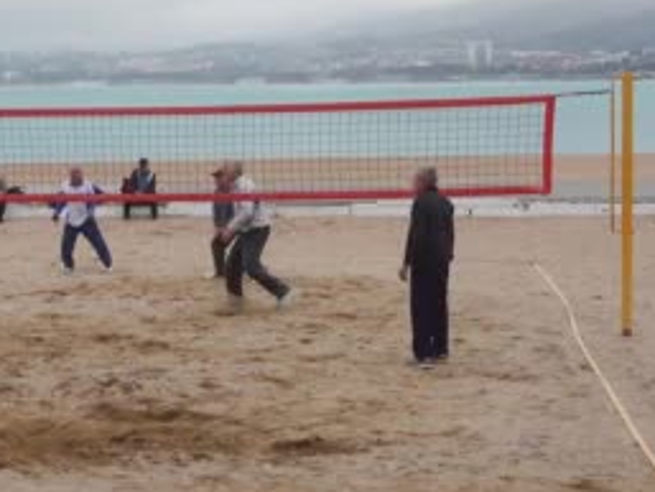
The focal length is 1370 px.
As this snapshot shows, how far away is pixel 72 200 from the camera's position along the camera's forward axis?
1489 cm

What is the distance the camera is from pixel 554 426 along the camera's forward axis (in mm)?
9298

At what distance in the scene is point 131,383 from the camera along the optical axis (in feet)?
34.4

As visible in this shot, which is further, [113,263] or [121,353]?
[113,263]

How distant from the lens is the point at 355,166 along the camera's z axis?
4503 cm

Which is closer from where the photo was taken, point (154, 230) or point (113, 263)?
point (113, 263)

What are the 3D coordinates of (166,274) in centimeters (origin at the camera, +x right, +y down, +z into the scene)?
(-198, 35, 1694)

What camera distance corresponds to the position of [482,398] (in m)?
10.1

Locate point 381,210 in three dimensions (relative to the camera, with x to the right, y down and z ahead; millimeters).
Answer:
(961, -653, 25443)

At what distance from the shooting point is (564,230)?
22349 mm

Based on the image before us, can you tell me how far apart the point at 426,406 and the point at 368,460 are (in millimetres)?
1518

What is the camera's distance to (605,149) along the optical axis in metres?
65.3

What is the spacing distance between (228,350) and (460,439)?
338cm

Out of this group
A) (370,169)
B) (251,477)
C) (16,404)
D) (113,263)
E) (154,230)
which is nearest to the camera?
(251,477)

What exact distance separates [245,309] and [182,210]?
38.5 feet

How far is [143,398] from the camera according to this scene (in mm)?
9995

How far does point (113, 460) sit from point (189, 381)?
2240 millimetres

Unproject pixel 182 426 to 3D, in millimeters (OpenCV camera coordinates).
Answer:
(-974, 1218, 9224)

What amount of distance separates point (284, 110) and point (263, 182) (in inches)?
980

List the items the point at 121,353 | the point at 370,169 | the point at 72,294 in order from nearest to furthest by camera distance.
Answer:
the point at 121,353 < the point at 72,294 < the point at 370,169

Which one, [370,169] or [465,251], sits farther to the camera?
[370,169]

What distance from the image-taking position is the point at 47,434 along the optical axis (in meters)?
8.97

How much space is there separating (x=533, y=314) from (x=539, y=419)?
4.30m
